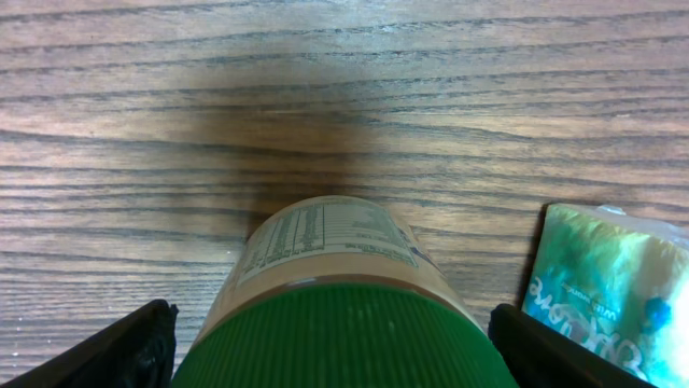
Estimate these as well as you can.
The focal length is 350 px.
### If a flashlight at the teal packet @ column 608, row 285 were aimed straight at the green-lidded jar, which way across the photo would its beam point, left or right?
Left.

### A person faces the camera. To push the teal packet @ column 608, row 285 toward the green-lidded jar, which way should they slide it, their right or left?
Right.

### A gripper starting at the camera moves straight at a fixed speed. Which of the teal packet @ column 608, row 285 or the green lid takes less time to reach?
The green lid.

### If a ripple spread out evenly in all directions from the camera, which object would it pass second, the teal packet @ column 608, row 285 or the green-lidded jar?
The teal packet.

